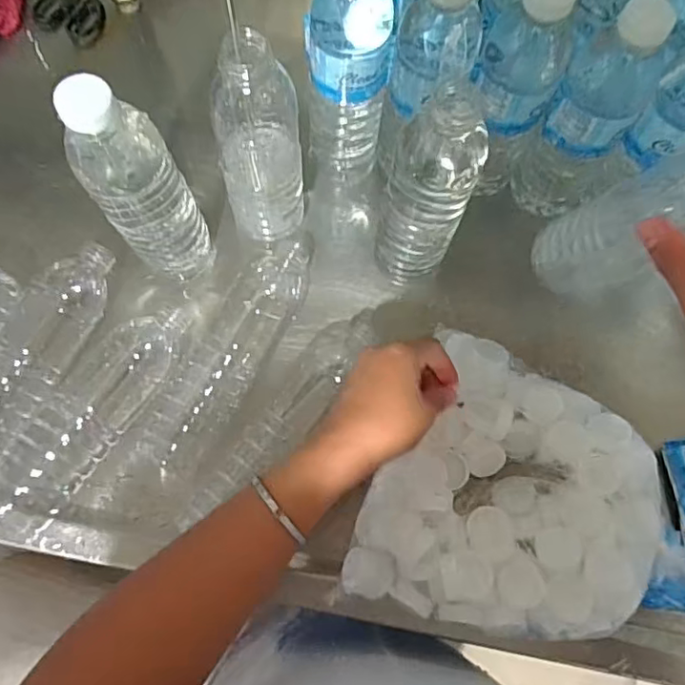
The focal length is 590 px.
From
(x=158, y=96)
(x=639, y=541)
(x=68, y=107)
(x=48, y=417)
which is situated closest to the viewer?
(x=68, y=107)

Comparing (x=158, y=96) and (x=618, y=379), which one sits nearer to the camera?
(x=618, y=379)

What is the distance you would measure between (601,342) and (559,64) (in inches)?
8.79

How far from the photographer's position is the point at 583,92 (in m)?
0.408

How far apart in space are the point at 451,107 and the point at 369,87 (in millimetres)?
64

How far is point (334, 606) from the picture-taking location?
16.97 inches

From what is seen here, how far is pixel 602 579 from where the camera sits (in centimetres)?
41.2

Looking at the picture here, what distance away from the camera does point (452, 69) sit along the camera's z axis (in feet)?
1.415

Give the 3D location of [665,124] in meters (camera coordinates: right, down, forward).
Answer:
(0.228, -0.154, 0.419)

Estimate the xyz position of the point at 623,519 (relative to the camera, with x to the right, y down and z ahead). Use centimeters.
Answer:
(20.6, 13.0, 43.3)

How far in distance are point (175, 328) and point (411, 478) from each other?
8.85 inches

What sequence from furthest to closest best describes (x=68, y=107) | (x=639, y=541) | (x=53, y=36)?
(x=53, y=36)
(x=639, y=541)
(x=68, y=107)

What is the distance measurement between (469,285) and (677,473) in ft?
0.751

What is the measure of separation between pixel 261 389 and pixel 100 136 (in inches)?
8.90

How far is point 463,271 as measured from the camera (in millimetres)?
542

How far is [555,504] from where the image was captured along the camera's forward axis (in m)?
0.441

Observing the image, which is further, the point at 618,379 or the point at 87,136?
the point at 618,379

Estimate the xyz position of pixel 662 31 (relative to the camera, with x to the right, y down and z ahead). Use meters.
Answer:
(0.196, -0.191, 0.364)

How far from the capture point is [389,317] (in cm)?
51.4

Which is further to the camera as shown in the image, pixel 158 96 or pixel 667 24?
pixel 158 96

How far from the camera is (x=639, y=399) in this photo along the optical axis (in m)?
0.507

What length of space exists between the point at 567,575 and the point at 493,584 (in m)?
0.053

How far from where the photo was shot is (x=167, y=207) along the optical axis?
16.89 inches
